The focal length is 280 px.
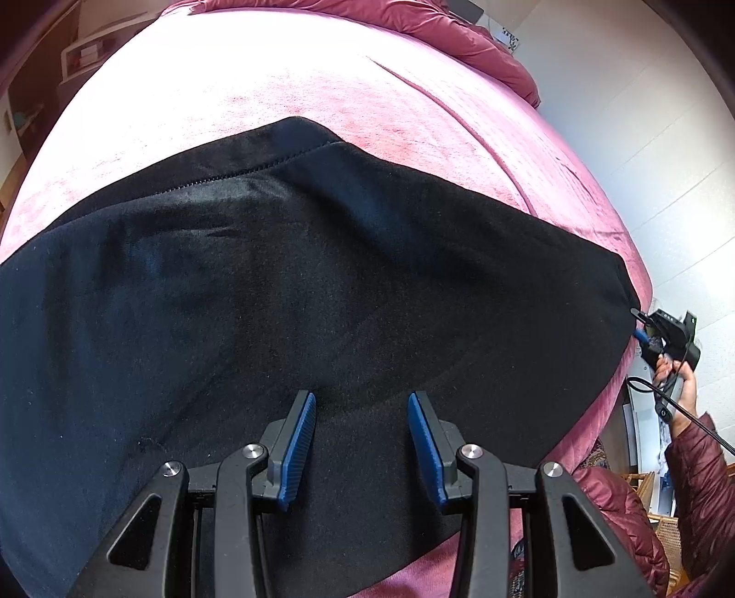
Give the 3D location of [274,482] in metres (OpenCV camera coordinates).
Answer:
(-0.024, 0.044, 0.067)

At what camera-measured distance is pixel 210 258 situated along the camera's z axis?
0.124 meters

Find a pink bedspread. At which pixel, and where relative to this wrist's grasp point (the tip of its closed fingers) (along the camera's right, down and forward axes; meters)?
[367,106], offset (0.007, -0.264, 0.107)

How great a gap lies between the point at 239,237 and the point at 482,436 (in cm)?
17.4

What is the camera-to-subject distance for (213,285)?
122 mm

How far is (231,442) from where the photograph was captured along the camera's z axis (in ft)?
0.350

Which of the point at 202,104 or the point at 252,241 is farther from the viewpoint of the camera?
the point at 202,104

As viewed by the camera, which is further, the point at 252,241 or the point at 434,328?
the point at 434,328

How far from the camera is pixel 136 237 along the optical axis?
0.362 ft

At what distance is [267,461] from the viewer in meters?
0.073

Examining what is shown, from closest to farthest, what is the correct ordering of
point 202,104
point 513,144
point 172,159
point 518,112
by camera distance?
point 172,159 < point 202,104 < point 513,144 < point 518,112

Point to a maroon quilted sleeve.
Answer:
(703, 482)

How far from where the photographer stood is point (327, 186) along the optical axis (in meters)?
0.156

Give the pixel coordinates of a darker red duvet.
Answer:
(459,32)

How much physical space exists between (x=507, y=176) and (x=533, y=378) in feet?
0.837

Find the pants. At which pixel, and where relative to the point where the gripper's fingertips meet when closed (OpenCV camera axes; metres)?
(285,285), offset (-0.038, -0.053, 0.007)

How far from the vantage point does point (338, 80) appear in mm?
246

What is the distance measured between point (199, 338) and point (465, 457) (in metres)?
0.116

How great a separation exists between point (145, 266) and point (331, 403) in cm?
11.7

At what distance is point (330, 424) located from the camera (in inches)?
4.90

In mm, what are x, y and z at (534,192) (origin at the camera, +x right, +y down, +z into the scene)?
(240, -178, 309)
